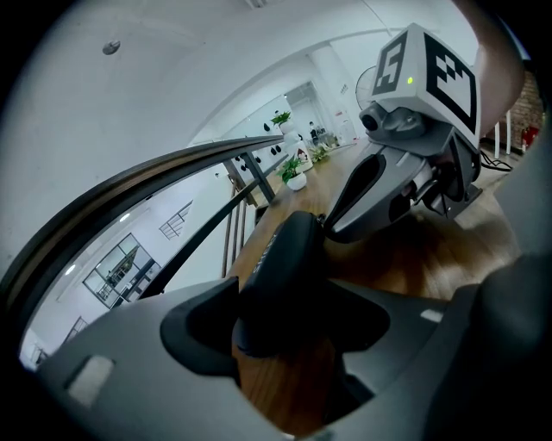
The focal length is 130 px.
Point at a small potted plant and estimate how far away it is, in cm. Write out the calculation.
Pixel: (294, 179)
Endpoints: (284, 163), (305, 184)
Apparent size = sqrt((305 - 284)^2 + (184 - 163)^2) = 30 px
Physical size: about 9.3 cm
Distance = focal length * physical size / apparent size = 130 * 9.3 / 30 = 40.3 cm
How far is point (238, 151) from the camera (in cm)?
54.9
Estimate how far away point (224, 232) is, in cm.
206.5
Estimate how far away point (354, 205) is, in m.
0.094
